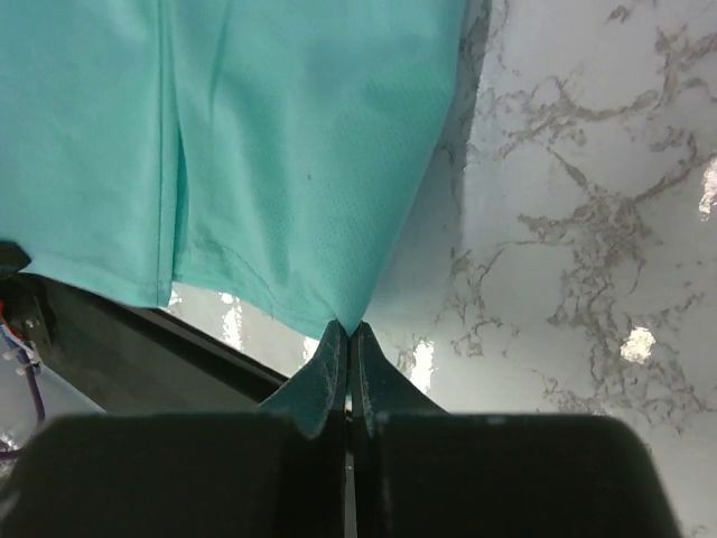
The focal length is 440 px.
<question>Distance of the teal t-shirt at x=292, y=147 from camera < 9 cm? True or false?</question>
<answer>false</answer>
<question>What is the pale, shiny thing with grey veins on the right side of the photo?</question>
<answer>It is a smooth surface with a marble-like pattern.</answer>
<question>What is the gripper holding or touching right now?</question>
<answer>It is pinching the edge of a piece of teal fabric between its two dark jaws.</answer>
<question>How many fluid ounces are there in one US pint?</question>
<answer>16 fluid ounces</answer>
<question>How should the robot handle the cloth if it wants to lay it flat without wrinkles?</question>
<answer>Hold it by an edge or corner and pull gently so the folds smooth out as it is lowered.</answer>
